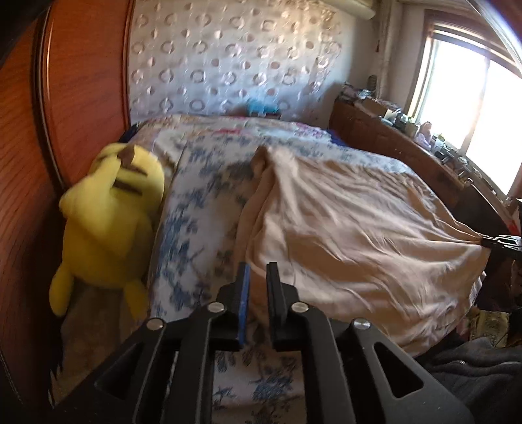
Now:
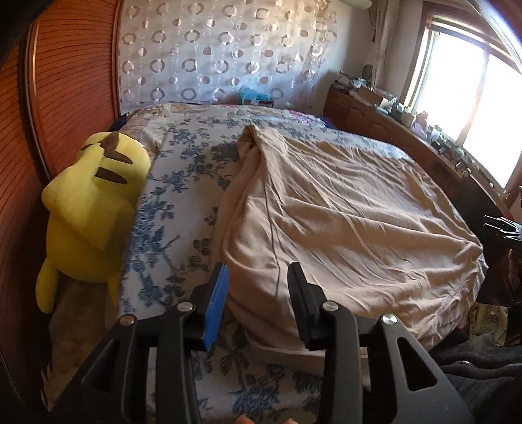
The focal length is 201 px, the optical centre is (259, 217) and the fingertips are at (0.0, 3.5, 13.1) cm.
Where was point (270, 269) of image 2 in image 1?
[286, 277]
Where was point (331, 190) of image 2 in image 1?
[337, 206]
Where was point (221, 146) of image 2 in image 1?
[236, 164]
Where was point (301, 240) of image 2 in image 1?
[312, 252]
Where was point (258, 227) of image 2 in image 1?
[276, 241]
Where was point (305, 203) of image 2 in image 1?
[315, 218]
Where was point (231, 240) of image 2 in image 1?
[252, 253]
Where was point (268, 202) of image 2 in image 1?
[283, 218]
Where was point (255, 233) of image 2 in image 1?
[273, 246]
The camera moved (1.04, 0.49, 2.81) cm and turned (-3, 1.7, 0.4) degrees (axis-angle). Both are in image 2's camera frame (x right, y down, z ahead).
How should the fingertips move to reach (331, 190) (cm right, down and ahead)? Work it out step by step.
Match in image 1: (337, 206)
Lens distortion: small
Without the rotation = (337, 206) rotated by (3, -1.7, -0.4) degrees = (330, 195)
Shift in y = 195 − 190 = 5 px, too small to triangulate
Depth ≈ 25.8 cm
Right of the camera ≈ 9.7 cm
Down from the camera ≈ -3.6 cm
From the fingertips = (right, down, depth) − fingertips = (9.7, -3.6, 25.8) − (0.0, 3.5, 13.1) = (9.7, -7.1, 12.7) cm
Between the fingers? no
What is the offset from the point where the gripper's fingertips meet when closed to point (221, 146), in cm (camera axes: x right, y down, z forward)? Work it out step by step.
Match in image 1: (236, 164)
Lens distortion: small
Without the rotation = (236, 164) rotated by (3, -1.7, -0.4) degrees = (229, 153)
Shift in x = 229 − 221 = 8 px, too small to triangulate
Depth ≈ 30.4 cm
Right of the camera ≈ -6.1 cm
Down from the camera ≈ -11.3 cm
From the fingertips = (right, down, depth) − fingertips = (-6.1, -11.3, 30.4) − (0.0, 3.5, 13.1) = (-6.1, -14.8, 17.3) cm
Between the fingers? no
